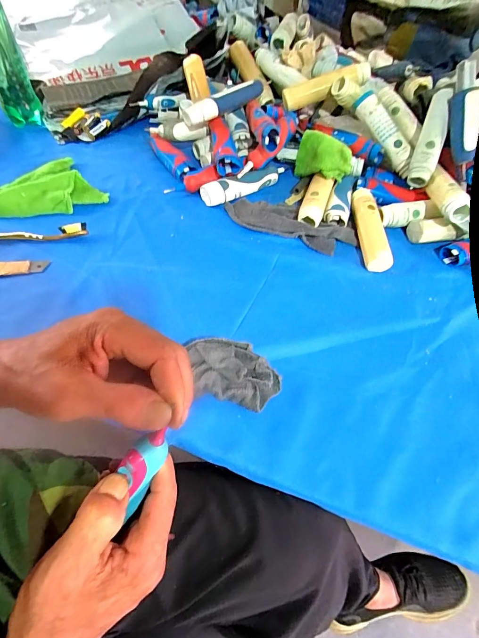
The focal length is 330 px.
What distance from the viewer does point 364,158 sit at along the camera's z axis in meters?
0.520

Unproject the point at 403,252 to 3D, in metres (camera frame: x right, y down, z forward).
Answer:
(0.235, -0.095, 0.474)

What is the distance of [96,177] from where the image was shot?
0.507 m

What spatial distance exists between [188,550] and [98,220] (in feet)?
1.335

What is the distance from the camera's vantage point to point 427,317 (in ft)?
1.343

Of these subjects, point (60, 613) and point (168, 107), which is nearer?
point (60, 613)

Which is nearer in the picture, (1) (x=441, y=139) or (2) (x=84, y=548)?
(2) (x=84, y=548)

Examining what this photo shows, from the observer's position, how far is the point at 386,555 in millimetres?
641

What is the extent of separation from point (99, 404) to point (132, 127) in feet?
1.865

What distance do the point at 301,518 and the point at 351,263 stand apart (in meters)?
0.307

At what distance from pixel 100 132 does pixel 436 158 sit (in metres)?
0.541

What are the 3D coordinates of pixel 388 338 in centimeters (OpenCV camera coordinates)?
(17.4, 2.2, 38.8)

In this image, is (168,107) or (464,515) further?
(168,107)

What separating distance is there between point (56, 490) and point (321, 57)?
747 mm

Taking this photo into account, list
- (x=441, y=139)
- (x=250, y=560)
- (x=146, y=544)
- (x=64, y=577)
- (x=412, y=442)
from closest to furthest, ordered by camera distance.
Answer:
(x=64, y=577)
(x=146, y=544)
(x=250, y=560)
(x=412, y=442)
(x=441, y=139)

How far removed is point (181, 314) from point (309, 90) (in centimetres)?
43.0

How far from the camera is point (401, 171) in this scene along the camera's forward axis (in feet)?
1.673

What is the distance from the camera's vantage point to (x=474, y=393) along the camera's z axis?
358 mm

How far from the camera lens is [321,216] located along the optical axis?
47.1 cm

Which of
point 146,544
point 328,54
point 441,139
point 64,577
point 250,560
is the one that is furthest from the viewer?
point 328,54

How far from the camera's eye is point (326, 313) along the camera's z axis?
1.303 feet

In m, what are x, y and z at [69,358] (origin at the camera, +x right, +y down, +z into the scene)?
(-0.106, 0.025, 0.206)

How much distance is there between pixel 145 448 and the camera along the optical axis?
0.220m
